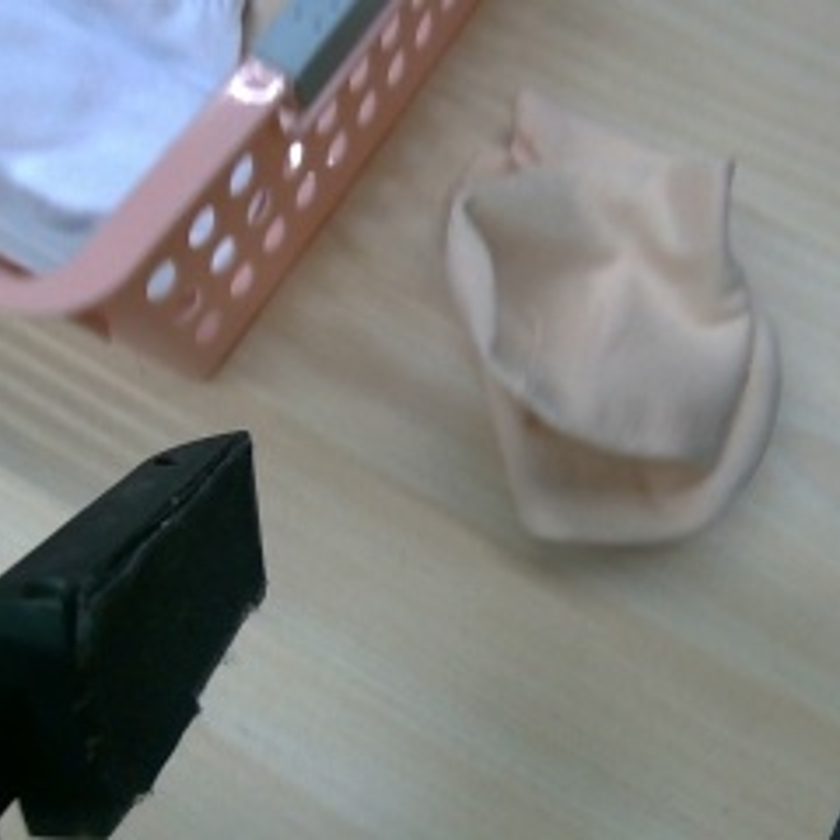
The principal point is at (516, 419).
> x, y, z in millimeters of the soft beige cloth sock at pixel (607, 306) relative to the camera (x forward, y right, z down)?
(225, 27, -33)
